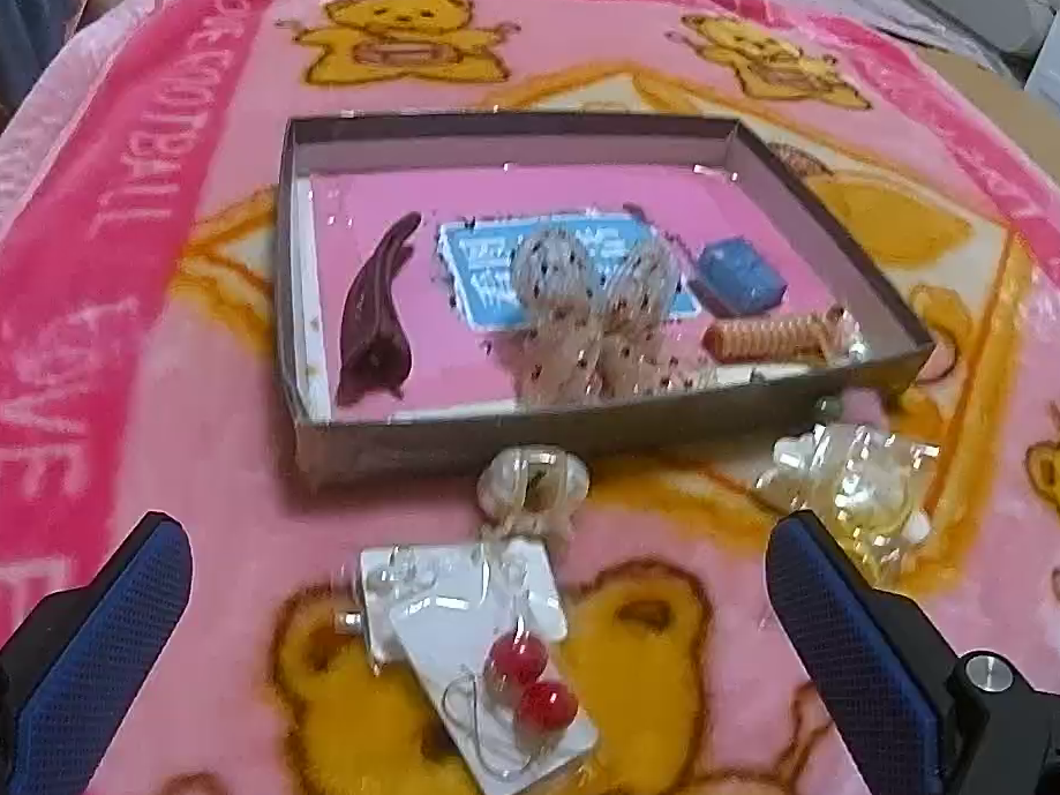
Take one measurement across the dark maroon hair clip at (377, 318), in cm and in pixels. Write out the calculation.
Real span ≈ 7.0 cm
Edges: (373, 392), (382, 235)
Apparent span = sqrt((382 - 373)^2 + (392 - 235)^2) = 157 px
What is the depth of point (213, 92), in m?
0.474
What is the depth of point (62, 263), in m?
0.338
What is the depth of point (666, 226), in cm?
40.7
